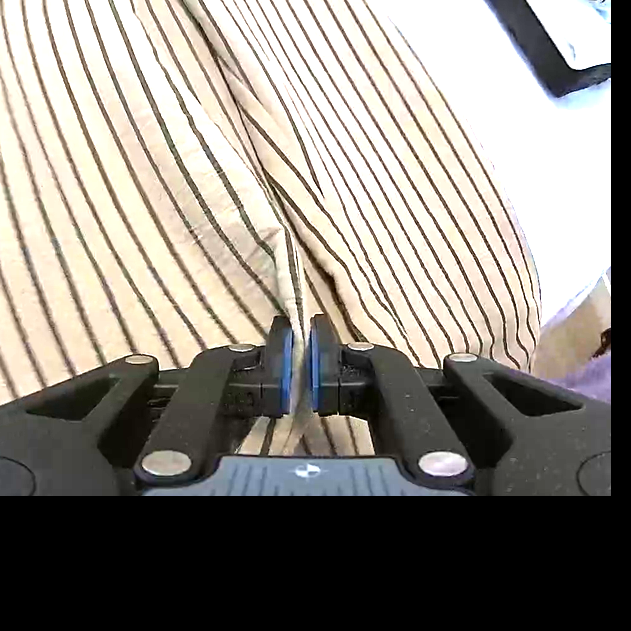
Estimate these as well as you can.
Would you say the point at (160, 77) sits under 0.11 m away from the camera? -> no
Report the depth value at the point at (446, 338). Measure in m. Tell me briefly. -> Roughly 0.232 m from the viewpoint.
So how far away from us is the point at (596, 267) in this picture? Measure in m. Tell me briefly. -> The point at (596, 267) sits about 0.341 m away.
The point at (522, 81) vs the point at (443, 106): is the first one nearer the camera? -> no
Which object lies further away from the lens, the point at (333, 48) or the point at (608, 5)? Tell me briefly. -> It's the point at (608, 5).
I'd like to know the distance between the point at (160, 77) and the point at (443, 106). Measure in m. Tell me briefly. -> It comes to 0.170 m.
